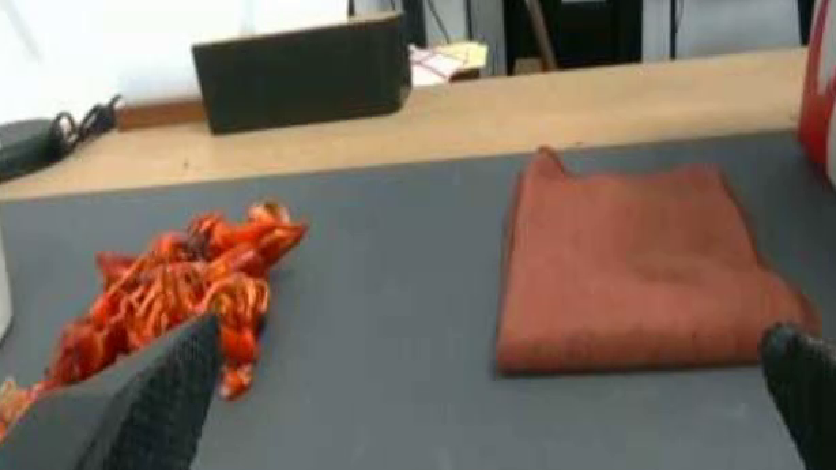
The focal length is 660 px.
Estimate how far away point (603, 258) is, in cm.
37.2
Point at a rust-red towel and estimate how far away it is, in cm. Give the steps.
Pixel: (632, 273)
Edges: (504, 261), (763, 261)
Apparent span = 763 - 504 = 259 px
Physical span ~ 14.0 cm
Depth = focal length * physical span / apparent span = 660 * 14.0 / 259 = 35.7 cm
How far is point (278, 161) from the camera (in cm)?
67.1
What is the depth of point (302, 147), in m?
0.69
